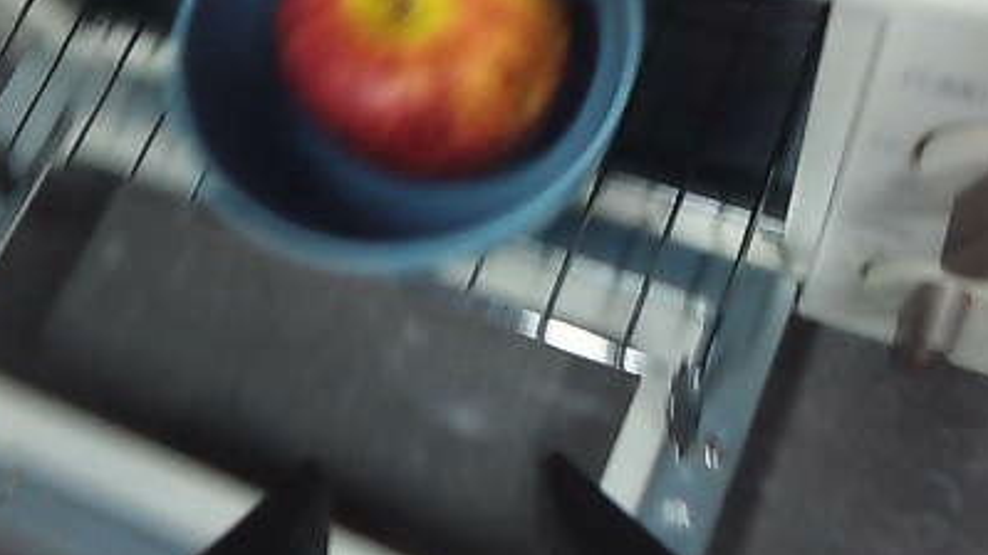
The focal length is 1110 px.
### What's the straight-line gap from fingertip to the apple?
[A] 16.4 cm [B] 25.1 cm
[A]

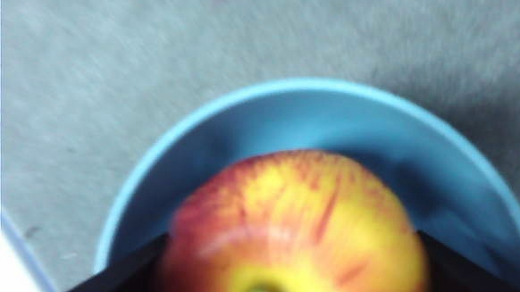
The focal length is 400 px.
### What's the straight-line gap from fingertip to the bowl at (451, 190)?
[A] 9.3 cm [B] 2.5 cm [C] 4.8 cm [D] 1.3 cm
[C]

